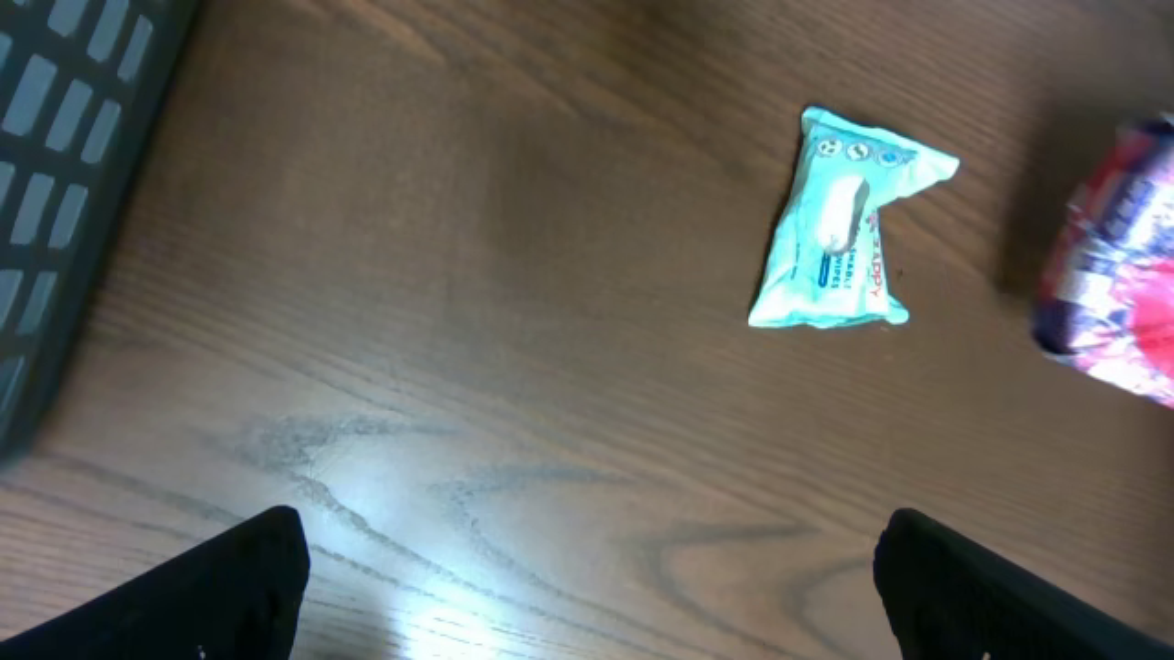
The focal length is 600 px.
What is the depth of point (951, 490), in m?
0.373
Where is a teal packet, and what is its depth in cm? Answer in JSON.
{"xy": [866, 165], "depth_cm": 34.5}
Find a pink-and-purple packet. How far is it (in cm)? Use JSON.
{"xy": [1107, 290], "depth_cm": 30.6}
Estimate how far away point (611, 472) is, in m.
0.333
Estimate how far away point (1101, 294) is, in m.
0.307
